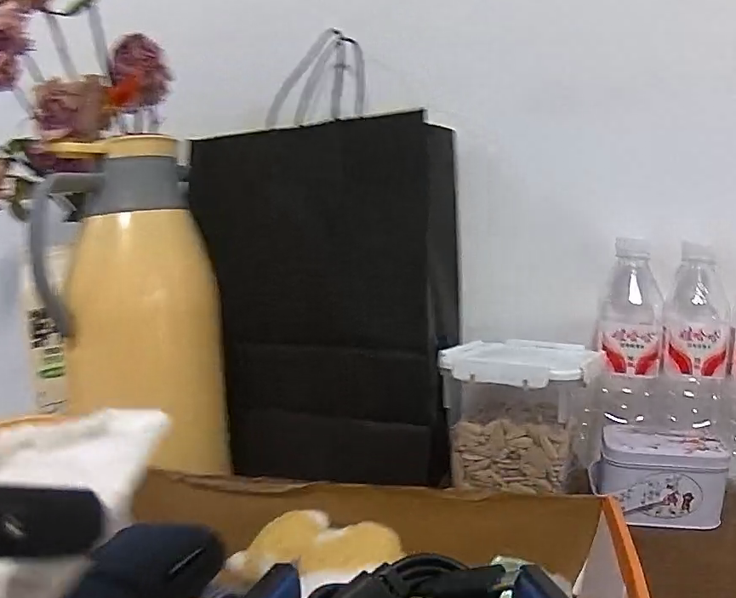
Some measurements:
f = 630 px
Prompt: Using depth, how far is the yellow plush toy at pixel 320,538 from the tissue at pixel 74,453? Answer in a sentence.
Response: The Euclidean distance from the yellow plush toy at pixel 320,538 to the tissue at pixel 74,453 measures 190 mm.

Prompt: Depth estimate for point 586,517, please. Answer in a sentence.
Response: Along the camera's viewing axis, point 586,517 is 333 mm out.

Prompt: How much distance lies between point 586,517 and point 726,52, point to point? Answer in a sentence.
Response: Point 586,517 and point 726,52 are 466 mm apart.

